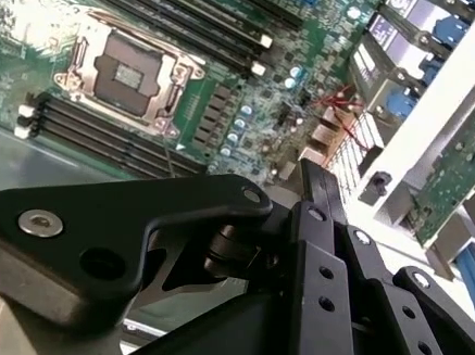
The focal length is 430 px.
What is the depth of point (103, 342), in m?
0.069
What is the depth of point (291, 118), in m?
0.346
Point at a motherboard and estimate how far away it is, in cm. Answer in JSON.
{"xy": [146, 58], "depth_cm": 32.0}
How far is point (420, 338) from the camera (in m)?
0.084
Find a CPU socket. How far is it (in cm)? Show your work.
Location: (126, 74)
Edges: (73, 49), (181, 97)
Size in pixels = √((181 − 73)² + (97 − 49)²) = 118 px
Real size ≈ 8.4 cm
Distance = focal length × real size ÷ size in pixels = 430 × 8.4 ÷ 118 = 30.6 cm
